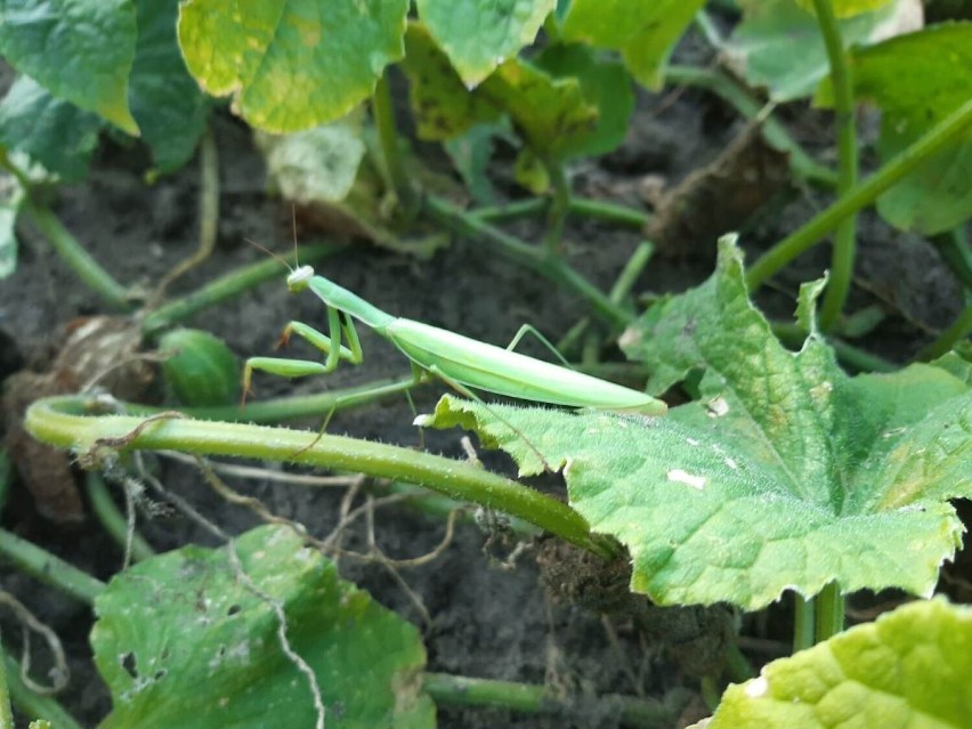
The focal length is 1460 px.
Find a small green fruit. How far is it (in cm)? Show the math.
Location: (200, 369)
Edges: (165, 333), (233, 402)
Size in the image = sqrt((233 - 165)^2 + (402 - 333)^2) = 97 px
Physical size: about 2.0 cm
Distance from the camera = focal length * physical size / size in the image = 1460 * 2.0 / 97 = 30.1 cm
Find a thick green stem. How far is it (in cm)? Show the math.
Location: (304, 452)
Edges: (30, 411), (609, 548)
Size in the image = sqrt((609 - 30)^2 + (548 - 411)^2) = 595 px
Physical size: about 9.9 cm
Distance from the camera = focal length * physical size / size in the image = 1460 * 9.9 / 595 = 24.3 cm
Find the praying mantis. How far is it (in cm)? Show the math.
Location: (442, 355)
Edges: (288, 324), (664, 406)
Size in the image = sqrt((664 - 288)^2 + (406 - 324)^2) = 385 px
Physical size: about 6.8 cm
Distance from the camera = focal length * physical size / size in the image = 1460 * 6.8 / 385 = 25.8 cm
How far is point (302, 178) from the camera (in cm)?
33.2
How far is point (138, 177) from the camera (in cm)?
36.8
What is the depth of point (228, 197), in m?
0.36
